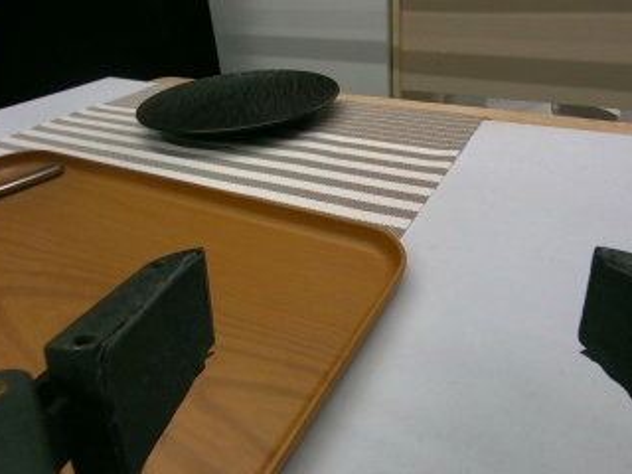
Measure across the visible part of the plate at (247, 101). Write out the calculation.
Real span: about 20.3 cm
Edges: (136, 114), (338, 90)
Span in pixels = sqrt((338 - 136)^2 + (114 - 90)^2) = 203 px
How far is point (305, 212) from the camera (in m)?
0.268
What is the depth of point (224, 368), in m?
0.182
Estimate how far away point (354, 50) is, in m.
1.492
